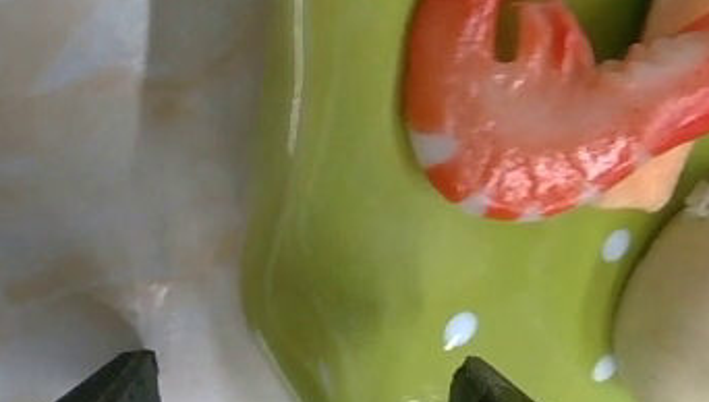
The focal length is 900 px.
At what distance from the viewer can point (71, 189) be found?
13.1 cm

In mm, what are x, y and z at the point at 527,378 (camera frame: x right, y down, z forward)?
(36, 37, 187)

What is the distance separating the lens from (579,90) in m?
0.145

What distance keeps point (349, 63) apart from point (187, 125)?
0.026 metres

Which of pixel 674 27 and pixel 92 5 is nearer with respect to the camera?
pixel 92 5

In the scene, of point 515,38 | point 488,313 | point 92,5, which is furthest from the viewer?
point 488,313

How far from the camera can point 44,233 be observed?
0.430 feet

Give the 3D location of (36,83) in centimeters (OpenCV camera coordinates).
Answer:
(-4.4, -1.6, 12.3)

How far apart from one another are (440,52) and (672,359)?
0.084 metres

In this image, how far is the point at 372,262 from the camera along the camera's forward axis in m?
0.153

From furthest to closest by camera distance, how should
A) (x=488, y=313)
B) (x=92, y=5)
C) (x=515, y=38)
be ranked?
(x=488, y=313), (x=515, y=38), (x=92, y=5)

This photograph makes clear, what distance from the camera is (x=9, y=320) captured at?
0.436ft

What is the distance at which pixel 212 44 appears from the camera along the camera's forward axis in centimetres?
13.5

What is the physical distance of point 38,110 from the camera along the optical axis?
0.124 m

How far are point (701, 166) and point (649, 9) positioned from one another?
4.1cm

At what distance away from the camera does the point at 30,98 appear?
123 millimetres

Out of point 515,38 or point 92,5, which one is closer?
point 92,5

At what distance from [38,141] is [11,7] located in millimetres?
19

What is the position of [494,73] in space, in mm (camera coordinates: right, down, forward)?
(21, -19, 141)

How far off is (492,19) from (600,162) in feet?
0.097

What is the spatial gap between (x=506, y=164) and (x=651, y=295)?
0.058 m

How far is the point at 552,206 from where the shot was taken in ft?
0.499

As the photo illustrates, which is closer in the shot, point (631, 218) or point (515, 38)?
point (515, 38)
